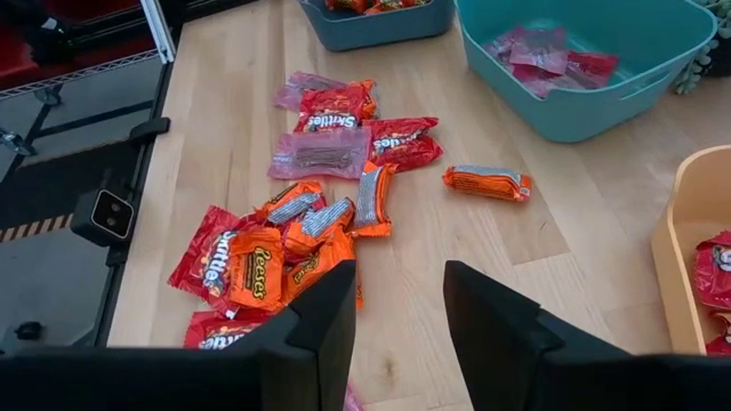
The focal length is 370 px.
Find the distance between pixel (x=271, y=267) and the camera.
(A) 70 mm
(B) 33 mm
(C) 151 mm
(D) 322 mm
D
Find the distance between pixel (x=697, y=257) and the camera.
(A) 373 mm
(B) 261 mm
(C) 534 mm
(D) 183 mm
B
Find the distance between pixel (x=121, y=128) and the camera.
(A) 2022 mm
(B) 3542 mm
A
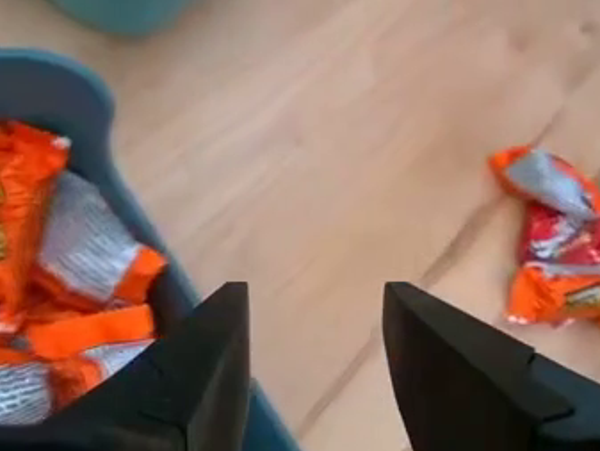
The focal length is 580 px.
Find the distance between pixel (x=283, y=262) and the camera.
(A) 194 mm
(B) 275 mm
B
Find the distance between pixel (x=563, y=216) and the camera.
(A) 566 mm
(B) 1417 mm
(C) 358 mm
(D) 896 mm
C
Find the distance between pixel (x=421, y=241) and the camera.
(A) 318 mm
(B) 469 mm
A
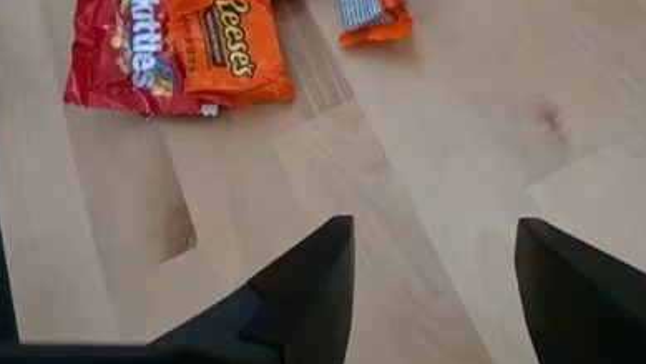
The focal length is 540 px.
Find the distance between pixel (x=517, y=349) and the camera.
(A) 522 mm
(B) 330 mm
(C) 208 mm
C
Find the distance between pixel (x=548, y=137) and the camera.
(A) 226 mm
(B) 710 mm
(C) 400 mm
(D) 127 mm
A
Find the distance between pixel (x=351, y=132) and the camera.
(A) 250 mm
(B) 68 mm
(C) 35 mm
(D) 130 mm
A
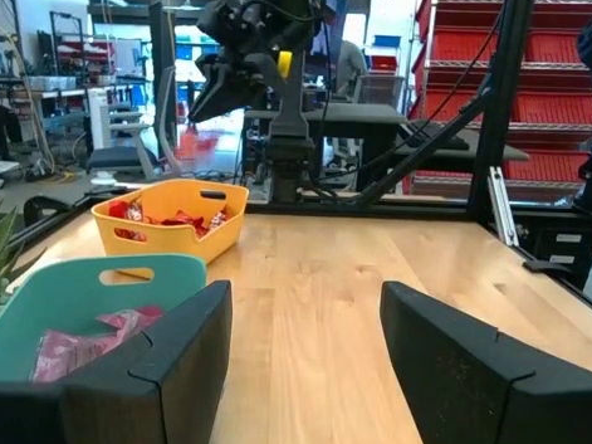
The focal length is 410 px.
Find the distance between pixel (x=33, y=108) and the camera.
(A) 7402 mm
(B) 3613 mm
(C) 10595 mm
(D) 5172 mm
B
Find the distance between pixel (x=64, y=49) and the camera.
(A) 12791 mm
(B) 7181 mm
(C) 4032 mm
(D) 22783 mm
C
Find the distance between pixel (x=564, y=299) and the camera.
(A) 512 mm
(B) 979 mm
A
